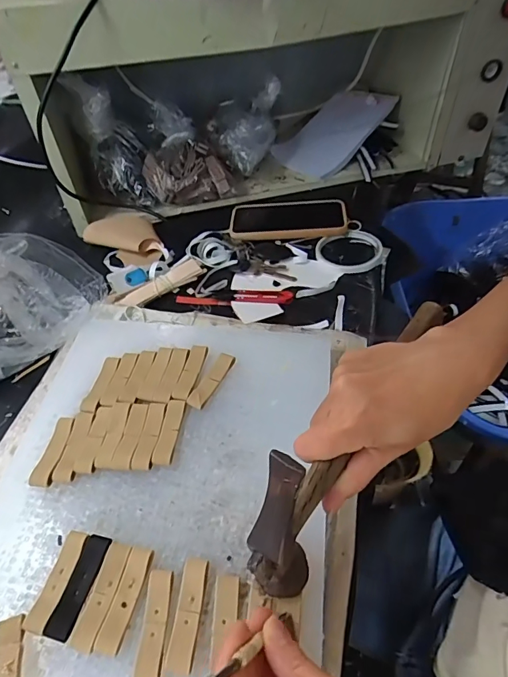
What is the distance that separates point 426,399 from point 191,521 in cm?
18.9

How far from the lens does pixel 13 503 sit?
336 millimetres

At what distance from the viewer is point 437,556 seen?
42.6 centimetres

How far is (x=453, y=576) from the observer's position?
397 millimetres

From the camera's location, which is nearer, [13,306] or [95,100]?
[13,306]

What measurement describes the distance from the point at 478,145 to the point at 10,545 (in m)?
0.810

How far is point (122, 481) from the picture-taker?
1.130ft

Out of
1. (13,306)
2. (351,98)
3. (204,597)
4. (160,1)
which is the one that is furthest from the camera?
(351,98)

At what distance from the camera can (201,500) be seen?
332 mm

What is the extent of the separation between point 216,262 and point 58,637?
0.421 m

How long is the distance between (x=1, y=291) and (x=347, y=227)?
0.437 metres

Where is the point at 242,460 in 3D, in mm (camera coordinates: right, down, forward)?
(-9, 98, 351)

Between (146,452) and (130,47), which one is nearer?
(146,452)

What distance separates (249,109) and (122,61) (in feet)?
0.786

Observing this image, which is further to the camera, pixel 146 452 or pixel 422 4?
pixel 422 4

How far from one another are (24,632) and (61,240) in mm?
537

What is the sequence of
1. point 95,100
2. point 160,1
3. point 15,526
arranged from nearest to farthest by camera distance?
point 15,526 → point 160,1 → point 95,100

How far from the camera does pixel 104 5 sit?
0.476 meters

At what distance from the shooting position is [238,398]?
389 mm

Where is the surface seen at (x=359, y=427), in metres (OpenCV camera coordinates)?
(0.061, 0.052, 0.253)

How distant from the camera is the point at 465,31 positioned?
53.1 cm

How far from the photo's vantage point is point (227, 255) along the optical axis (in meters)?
0.579

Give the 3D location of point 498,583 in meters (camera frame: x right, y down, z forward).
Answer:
(0.192, 0.193, 0.344)
